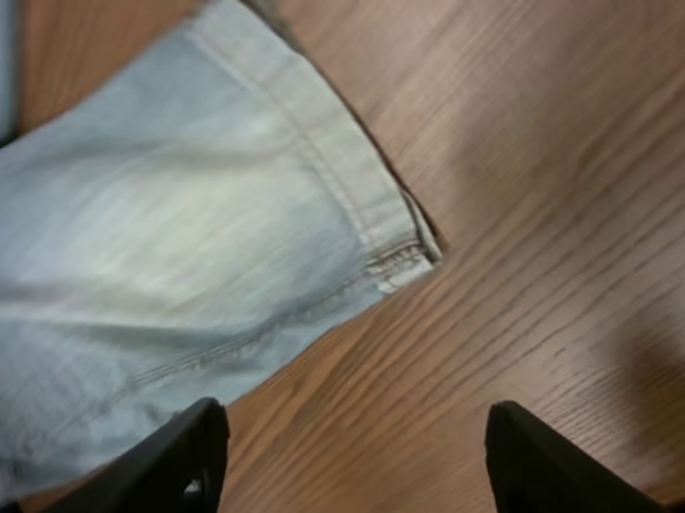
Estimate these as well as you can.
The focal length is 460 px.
the denim at pixel column 141, row 251 distance from fingertips (cm)	27
